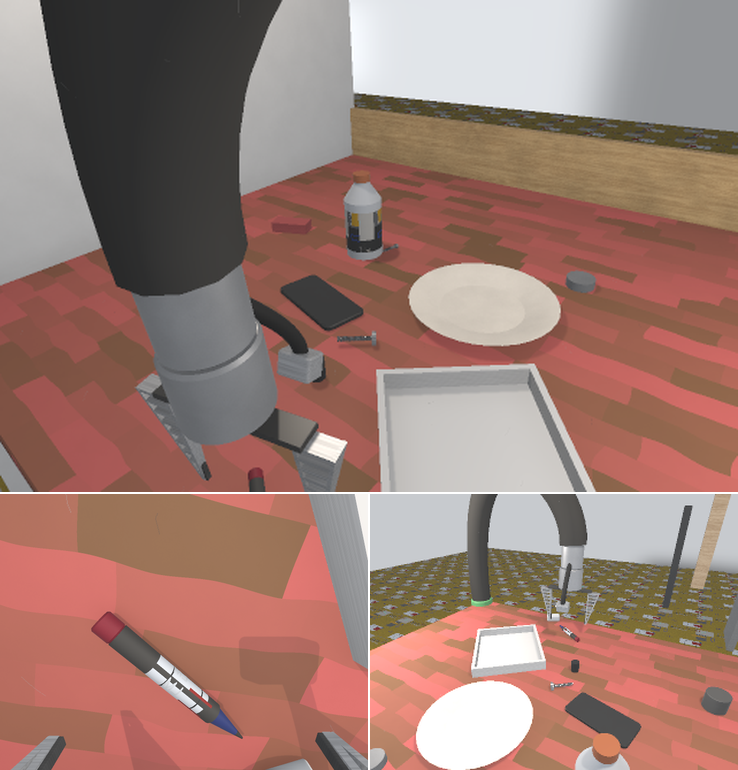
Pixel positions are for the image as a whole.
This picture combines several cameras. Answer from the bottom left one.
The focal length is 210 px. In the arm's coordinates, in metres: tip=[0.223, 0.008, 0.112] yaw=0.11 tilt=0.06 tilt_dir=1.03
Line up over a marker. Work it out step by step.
Marker: at (161, 671)
Where the gripper would land: (186, 690)
Error right in the image ~ -0.014 m
Error up in the image ~ 0.014 m
Image right, in the arm's axes = (cos(yaw), sin(yaw)) = (cos(0.11), sin(0.11)) = (0.994, 0.110)
Image up, in the arm's axes = (-sin(yaw), cos(yaw)) = (-0.110, 0.994)
Move = error right * image right + error up * image up = -0.014 * (0.994, 0.110) + 0.014 * (-0.110, 0.994) = (-0.015, 0.012) m
Target = tip + move = (0.223, 0.008) + (-0.015, 0.012) = (0.208, 0.020) m
Length of the move = sqrt((-0.015)**2 + 0.012**2) = 0.019 m
Lined up before moving (within 0.02 m)? 0.019 < 0.02, so yes
